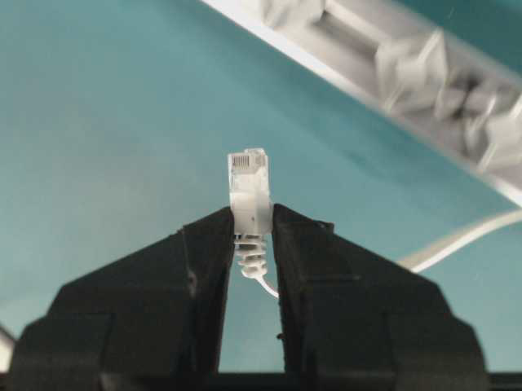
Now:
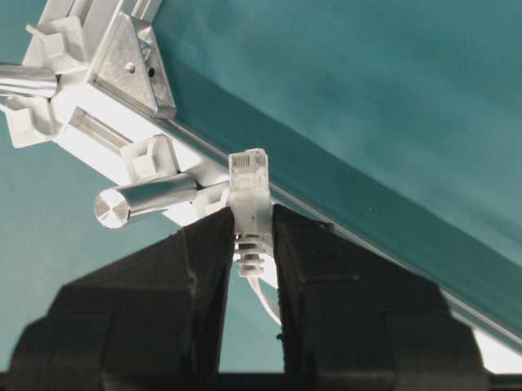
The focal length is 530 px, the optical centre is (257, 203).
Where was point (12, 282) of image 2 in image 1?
[55, 123]
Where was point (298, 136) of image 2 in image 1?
out of view
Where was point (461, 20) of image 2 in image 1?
out of view
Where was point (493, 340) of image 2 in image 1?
out of view
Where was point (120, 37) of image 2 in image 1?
out of view
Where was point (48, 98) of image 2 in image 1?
out of view
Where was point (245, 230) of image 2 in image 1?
moved
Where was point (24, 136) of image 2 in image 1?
out of view
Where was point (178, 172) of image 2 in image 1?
out of view
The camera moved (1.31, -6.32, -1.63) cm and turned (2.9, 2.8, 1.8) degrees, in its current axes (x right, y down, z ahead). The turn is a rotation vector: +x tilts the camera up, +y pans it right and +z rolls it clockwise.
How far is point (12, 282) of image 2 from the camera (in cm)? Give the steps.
Same point in image 1: (55, 123)
Lens distortion: small
Corrected for the turn = (55, 123) rotated by (-2.9, -2.8, -1.8) degrees = (24, 156)
Shift in y = 156 - 282 = -126 px
Pixels from centre = 156 - 203 = -47 px
Depth = (focal length * move down - pixels from centre * move ahead) / shift = (530 * (-6.32) - (-47) * (-1.63)) / (-126) = (-3349.6 - 76.61) / (-126) = -3426.21 / (-126) = 27.2 cm
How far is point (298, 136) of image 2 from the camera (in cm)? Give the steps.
Same point in image 1: out of view, so can't triangulate
Depth ~ 21.7 cm
